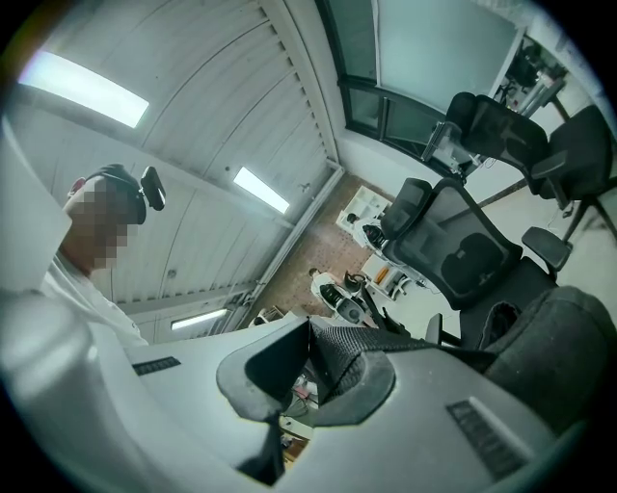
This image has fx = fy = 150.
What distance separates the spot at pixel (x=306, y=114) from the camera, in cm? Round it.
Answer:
184
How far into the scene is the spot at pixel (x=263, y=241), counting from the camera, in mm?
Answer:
3146
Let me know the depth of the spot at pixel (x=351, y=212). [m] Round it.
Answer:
3.08
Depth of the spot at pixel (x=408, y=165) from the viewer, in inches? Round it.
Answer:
77
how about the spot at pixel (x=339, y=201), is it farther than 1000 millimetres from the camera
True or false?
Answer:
True
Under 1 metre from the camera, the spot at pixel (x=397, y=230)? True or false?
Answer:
True
